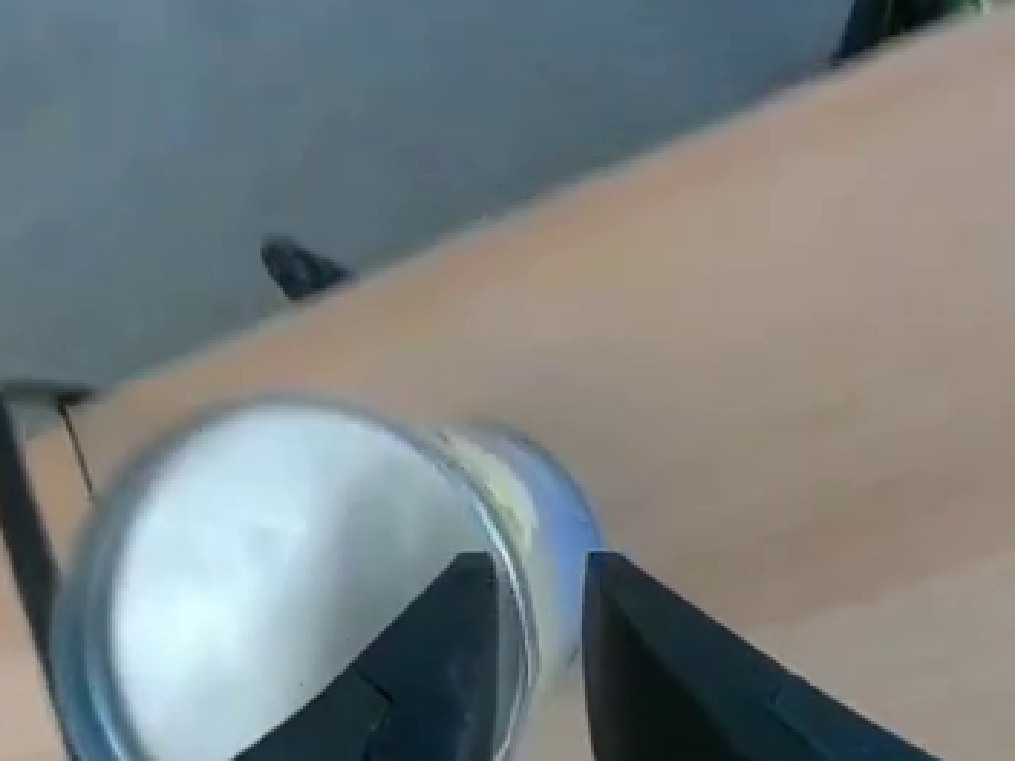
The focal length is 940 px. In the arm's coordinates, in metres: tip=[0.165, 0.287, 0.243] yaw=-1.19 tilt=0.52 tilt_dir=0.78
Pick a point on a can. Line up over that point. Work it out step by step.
Can: at (284, 520)
Spot straight below the gripper: (595, 571)
Gap right in the image ≈ -0.035 m
Gap up in the image ≈ 0.009 m
Image right, in the arm's axes = (cos(yaw), sin(yaw)) = (cos(-1.19), sin(-1.19)) = (0.372, -0.928)
Image up, in the arm's axes = (-sin(yaw), cos(yaw)) = (0.928, 0.372)
Move = gap right * image right + gap up * image up = -0.035 * (0.372, -0.928) + 0.009 * (0.928, 0.372) = (-0.005, 0.036) m
Target = tip + move = (0.165, 0.287) + (-0.005, 0.036) = (0.160, 0.323) m
Distance to move = sqrt((-0.005)^2 + 0.036^2) = 0.036 m
Lined up already (within 0.02 m)? 0.036 >= 0.02, so no
